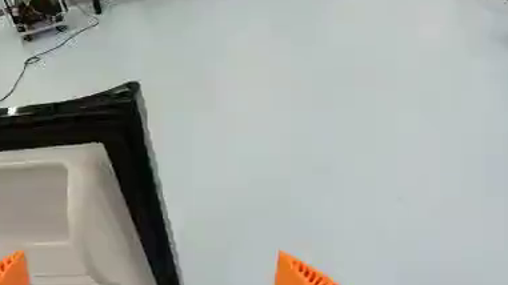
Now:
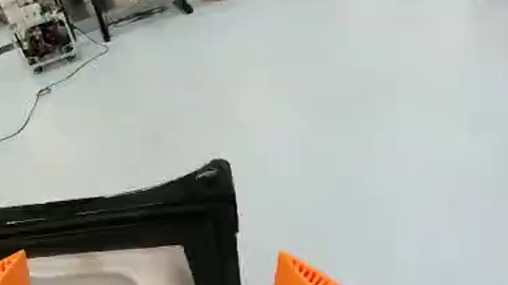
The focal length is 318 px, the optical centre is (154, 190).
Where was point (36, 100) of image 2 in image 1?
[23, 68]
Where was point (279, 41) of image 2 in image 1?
[266, 24]
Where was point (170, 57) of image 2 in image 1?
[159, 34]
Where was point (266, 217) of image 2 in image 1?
[232, 186]
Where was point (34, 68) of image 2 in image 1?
[22, 36]
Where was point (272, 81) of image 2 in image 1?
[254, 62]
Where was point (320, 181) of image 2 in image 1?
[286, 156]
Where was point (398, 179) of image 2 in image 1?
[355, 157]
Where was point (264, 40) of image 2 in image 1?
[252, 22]
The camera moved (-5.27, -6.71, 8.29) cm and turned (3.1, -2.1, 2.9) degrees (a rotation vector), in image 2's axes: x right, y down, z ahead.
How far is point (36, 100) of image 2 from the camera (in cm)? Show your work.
Same point in image 1: (23, 68)
Lens distortion: small
Corrected for the turn = (23, 68) rotated by (-3.1, 2.1, -2.9) degrees = (33, 95)
Shift in y = 95 − 100 = -5 px, too small to triangulate
Depth ≈ 254.0 cm
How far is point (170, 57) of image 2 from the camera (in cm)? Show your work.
Same point in image 1: (159, 34)
Lens distortion: small
Corrected for the turn = (159, 34) rotated by (-3.1, 2.1, -2.9) degrees = (163, 54)
Shift in x = 163 − 170 = -7 px, too small to triangulate
Depth ≈ 253.7 cm
